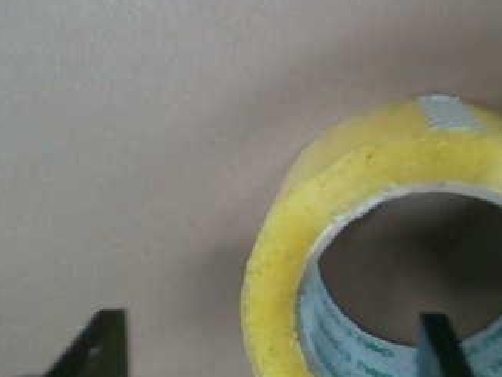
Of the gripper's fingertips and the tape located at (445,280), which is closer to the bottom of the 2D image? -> The gripper's fingertips
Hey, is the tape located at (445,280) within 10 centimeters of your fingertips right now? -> Yes
